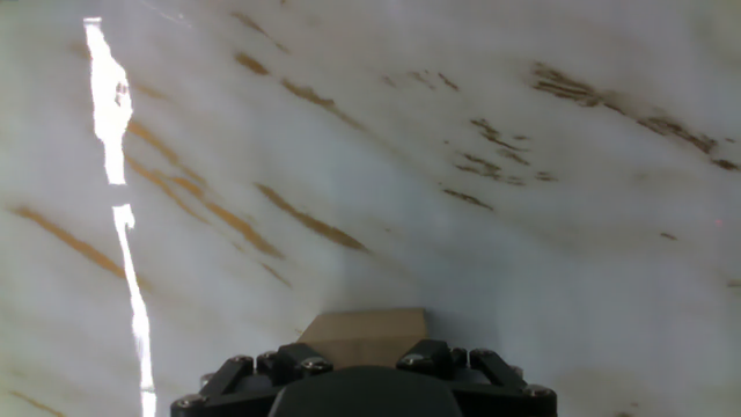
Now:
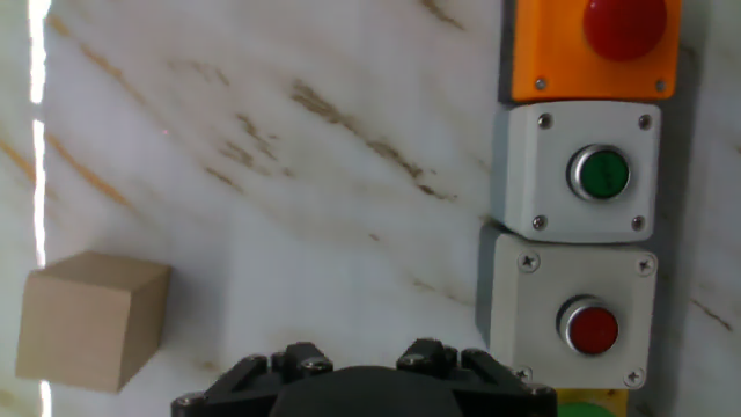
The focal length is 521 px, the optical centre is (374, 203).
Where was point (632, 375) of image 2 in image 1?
out of view
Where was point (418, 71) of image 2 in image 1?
[687, 21]
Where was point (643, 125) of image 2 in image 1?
out of view
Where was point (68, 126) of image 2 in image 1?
[283, 173]
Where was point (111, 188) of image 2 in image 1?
[340, 234]
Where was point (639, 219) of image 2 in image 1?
out of view
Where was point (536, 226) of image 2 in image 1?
out of view
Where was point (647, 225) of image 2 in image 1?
out of view
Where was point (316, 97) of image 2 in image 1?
[564, 79]
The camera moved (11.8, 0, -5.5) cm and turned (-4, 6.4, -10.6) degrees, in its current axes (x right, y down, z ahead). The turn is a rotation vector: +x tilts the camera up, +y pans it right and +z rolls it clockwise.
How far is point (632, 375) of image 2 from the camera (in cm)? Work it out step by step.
Match in image 1: out of view, so can't triangulate
Estimated depth ≈ 27.6 cm
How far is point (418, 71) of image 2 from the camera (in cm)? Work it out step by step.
Match in image 1: (687, 21)
Lens distortion: small
Without the rotation = (687, 21) rotated by (4, -6.4, 10.6) degrees = (648, 46)
Shift in x = 648 - 418 = 230 px
Pixels from centre = 648 - 374 = 274 px
Depth = (focal length · move right - pixels from centre · move ahead) / shift = (521 · 11.8 - 274 · (-5.5)) / 230 = (6147.8 - (-1507)) / 230 = 7654.8 / 230 = 33.3 cm
